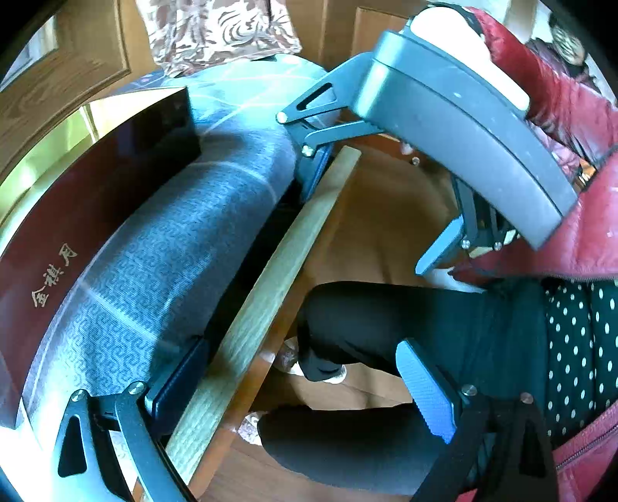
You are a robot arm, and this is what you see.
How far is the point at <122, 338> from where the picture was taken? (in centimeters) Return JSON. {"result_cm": 7.8}
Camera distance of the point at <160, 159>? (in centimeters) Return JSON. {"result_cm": 11.2}
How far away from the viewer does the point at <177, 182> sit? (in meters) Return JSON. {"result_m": 0.124}
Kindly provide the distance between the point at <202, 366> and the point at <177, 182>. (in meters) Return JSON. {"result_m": 0.106}
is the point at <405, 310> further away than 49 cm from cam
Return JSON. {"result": false}
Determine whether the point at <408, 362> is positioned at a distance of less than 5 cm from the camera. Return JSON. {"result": false}
